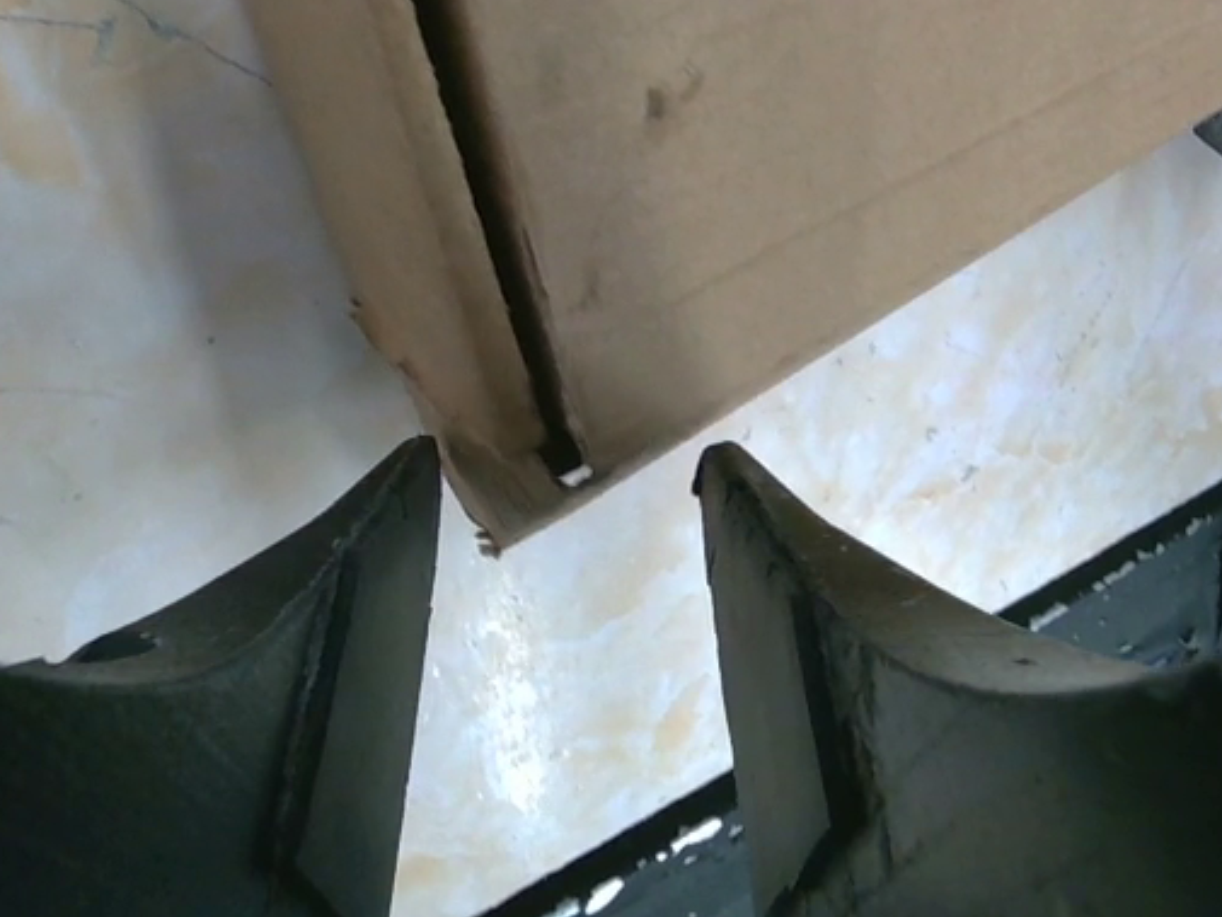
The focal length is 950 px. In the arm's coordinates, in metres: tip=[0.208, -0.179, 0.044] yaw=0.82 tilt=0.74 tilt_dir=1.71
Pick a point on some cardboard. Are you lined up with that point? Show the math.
Cardboard: pixel (669, 66)
Going straight down, the gripper lands at: (486, 393)
Offset right in the image ≈ -0.005 m (measured in the arm's xy plane; from this camera angle, the point appears right of the landing spot)
Offset up in the image ≈ 0.061 m
Image right, in the arm's axes = (cos(yaw), sin(yaw)) = (cos(0.82), sin(0.82)) = (0.682, 0.731)
Image up, in the arm's axes = (-sin(yaw), cos(yaw)) = (-0.731, 0.682)
Move = offset right × image right + offset up × image up = -0.005 × (0.682, 0.731) + 0.061 × (-0.731, 0.682) = (-0.048, 0.038) m
Goal = tip + move = (0.208, -0.179) + (-0.048, 0.038) = (0.160, -0.141) m
Distance to move = √((-0.048)² + 0.038²) = 0.061 m
Lined up (within 0.02 m)? 0.061 ≥ 0.02, so no
